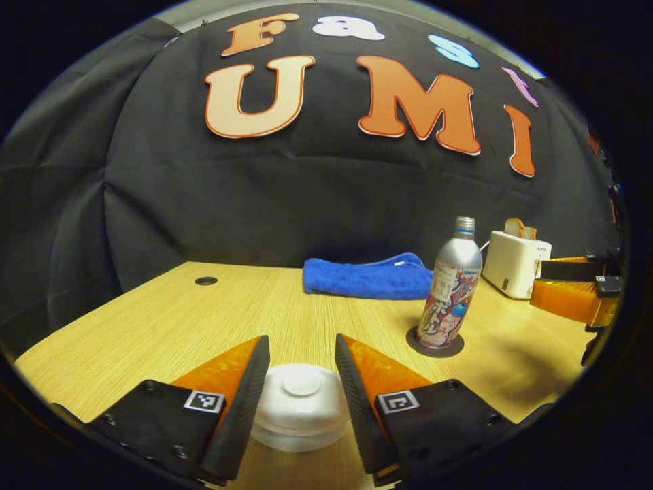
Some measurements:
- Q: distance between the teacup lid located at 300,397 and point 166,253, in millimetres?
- 649 millimetres
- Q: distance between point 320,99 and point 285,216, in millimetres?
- 372 millimetres
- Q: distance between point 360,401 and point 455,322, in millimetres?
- 226 millimetres
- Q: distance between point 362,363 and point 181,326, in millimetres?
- 298 millimetres
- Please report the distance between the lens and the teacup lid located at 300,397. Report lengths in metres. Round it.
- 0.11 metres
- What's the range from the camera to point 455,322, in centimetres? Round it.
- 23 centimetres
